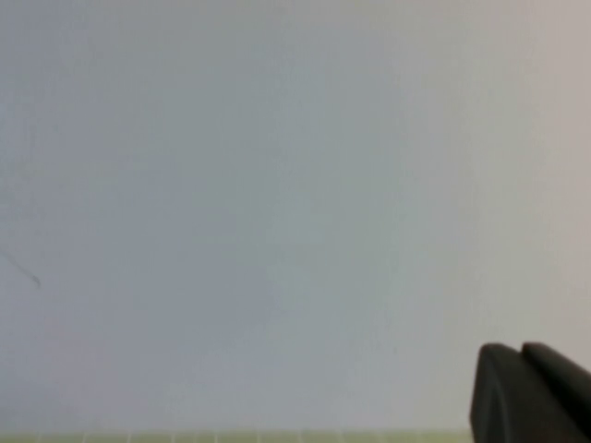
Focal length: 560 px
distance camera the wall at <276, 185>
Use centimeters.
54.8
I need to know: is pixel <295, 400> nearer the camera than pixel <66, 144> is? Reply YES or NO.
NO
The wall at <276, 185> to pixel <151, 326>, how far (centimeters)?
19.5
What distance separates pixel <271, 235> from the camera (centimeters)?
56.3
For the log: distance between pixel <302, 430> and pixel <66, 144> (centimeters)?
39.6
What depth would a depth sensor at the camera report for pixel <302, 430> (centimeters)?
64.0
